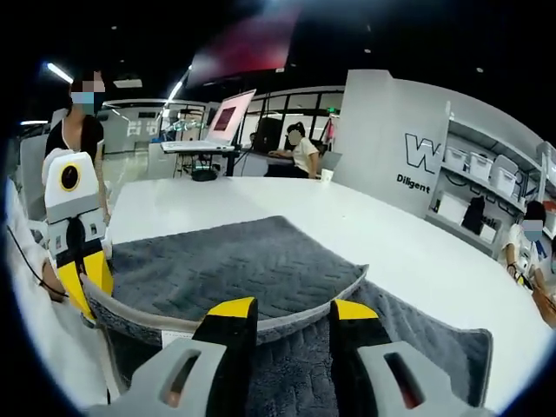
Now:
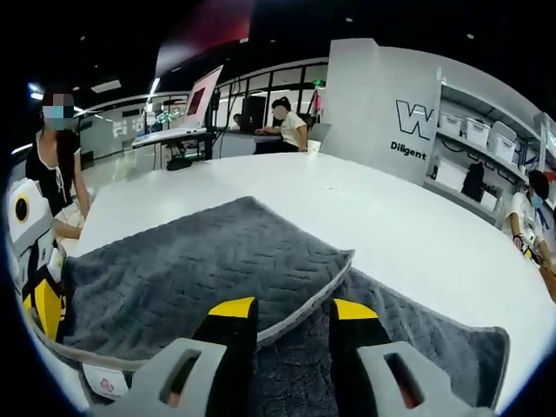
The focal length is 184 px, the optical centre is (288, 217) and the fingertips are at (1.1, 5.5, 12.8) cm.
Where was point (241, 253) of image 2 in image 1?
[282, 259]
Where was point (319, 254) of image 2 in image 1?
[341, 266]
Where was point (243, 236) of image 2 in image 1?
[281, 247]
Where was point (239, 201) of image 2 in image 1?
[272, 219]
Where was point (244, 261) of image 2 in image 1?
[285, 266]
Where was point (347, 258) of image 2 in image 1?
[362, 270]
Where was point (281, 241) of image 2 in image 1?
[311, 254]
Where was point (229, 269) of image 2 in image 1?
[274, 271]
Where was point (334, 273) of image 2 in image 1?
[352, 280]
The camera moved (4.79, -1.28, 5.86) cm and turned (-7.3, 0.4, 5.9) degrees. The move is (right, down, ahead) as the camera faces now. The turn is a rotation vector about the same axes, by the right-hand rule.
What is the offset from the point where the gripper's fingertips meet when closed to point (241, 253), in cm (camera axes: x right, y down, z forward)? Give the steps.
In image 1: (282, 259)
Lens distortion: small
Corrected for the turn = (282, 259) rotated by (7.3, -0.4, -5.9) degrees = (284, 235)
Shift in x = 284 - 241 = 43 px
Pixels from centre = 284 - 288 = -4 px
Depth = (focal length * move right - pixels from centre * move ahead) / shift = (184 * 4.79 - (-4) * 5.86) / 43 = (881.36 - (-23.44)) / 43 = 904.8 / 43 = 21.0 cm
Right of the camera ~ -5.5 cm
Down from the camera ~ 4.3 cm
From the fingertips = (right, down, depth) - fingertips = (-5.5, 4.3, 21.0) - (1.1, 5.5, 12.8) = (-6.6, -1.2, 8.2) cm
If I closed now, would that point be between the fingertips? no
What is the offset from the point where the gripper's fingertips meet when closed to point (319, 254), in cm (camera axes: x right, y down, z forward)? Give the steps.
In image 1: (341, 266)
Lens distortion: too large to triangulate
Depth by eye ~ 21.8 cm
Right of the camera ~ 3.7 cm
Down from the camera ~ 4.6 cm
From the fingertips = (right, down, depth) - fingertips = (3.7, 4.6, 21.8) - (1.1, 5.5, 12.8) = (2.6, -0.9, 9.0) cm
If I closed now, would that point be between the fingertips? no
